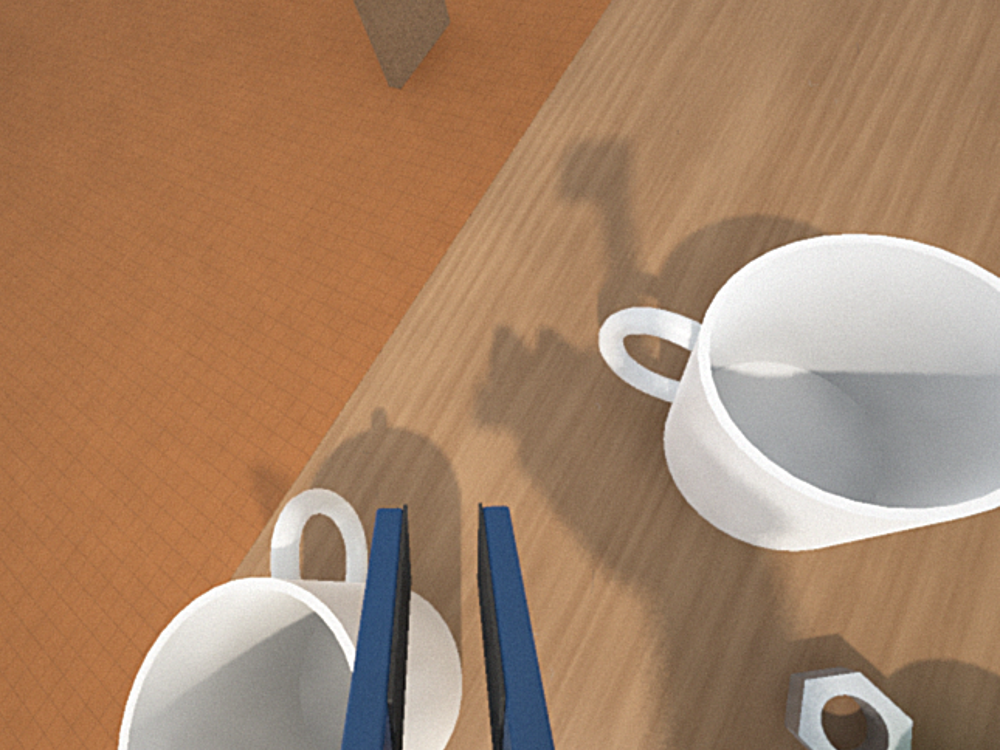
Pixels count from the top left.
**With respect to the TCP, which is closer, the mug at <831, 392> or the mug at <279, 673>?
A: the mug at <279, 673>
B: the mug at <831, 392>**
A

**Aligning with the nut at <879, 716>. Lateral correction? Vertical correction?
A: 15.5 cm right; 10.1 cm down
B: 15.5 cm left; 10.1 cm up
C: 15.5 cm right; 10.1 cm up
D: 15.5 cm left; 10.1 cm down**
A

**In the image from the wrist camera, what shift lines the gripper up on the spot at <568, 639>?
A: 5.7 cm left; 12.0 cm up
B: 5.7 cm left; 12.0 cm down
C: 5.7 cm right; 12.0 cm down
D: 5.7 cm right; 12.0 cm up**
C

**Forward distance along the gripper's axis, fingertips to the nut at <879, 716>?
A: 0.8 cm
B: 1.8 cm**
B

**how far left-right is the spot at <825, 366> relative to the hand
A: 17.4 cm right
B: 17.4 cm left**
A

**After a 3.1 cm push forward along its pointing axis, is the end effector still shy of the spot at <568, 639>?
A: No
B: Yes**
B

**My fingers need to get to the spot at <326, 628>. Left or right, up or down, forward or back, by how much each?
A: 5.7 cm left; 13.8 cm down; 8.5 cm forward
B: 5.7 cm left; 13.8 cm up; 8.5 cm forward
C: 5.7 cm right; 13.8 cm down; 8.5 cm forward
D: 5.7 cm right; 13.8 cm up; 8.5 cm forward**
A

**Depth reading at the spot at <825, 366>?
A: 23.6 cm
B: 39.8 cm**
A

